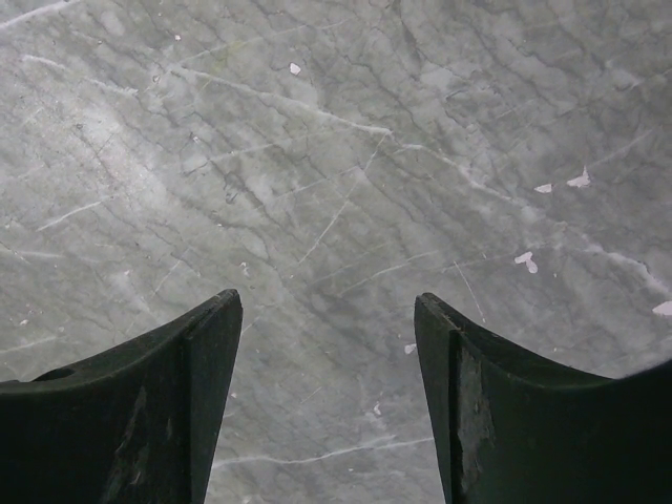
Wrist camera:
[request] How far from the camera would you say point 488,458 is? Roughly is fine. Say it as you would aloud.
[reply] seventy-four millimetres
[request] Depth to point 165,260, please. Roughly is fine. Say it as you would aloud.
[reply] one hundred eighty-five millimetres
[request] Distance from camera to point 445,310: does it exceed 200 millimetres?
[reply] no
[request] Estimate, in the real 3D scene, the distance from point 445,310 to point 575,223. Roughly is fine. Say it as you would aloud.
[reply] one hundred one millimetres
[request] What is the true 3D distance from point 645,291 to point 17,150? Roughly is fine. Say it as you would aloud.
[reply] two hundred eighty-seven millimetres
[request] Depth estimate for point 575,223, please. Roughly is fine. Say it as you would aloud.
[reply] one hundred eighty-four millimetres
